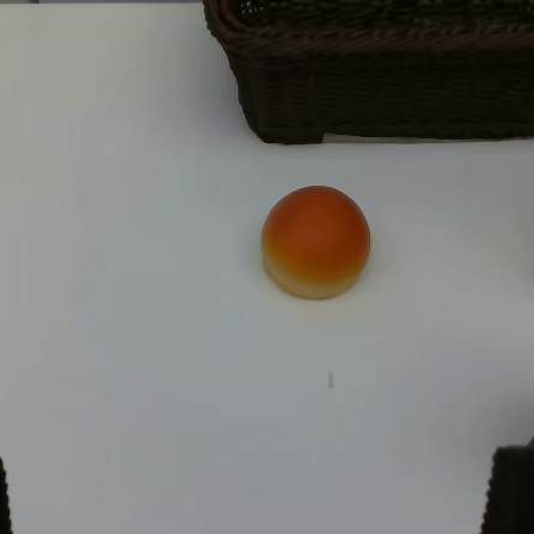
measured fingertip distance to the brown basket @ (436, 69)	40 centimetres.
